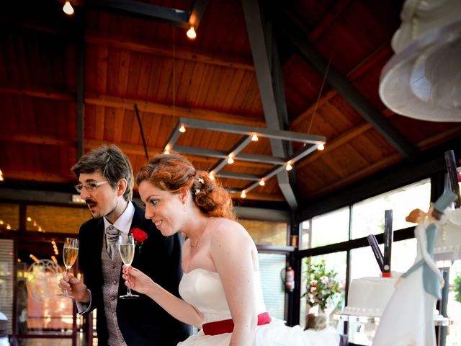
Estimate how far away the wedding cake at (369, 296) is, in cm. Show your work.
Edge pixels: (342, 314), (396, 278)
Actual size ≈ 23.8 cm
Apparent size = √((396 - 342)² + (314 - 278)²) = 65 px
Focal length ≈ 520 px
Depth = focal length · actual size / apparent size = 520 · 23.8 / 65 = 190.4 cm
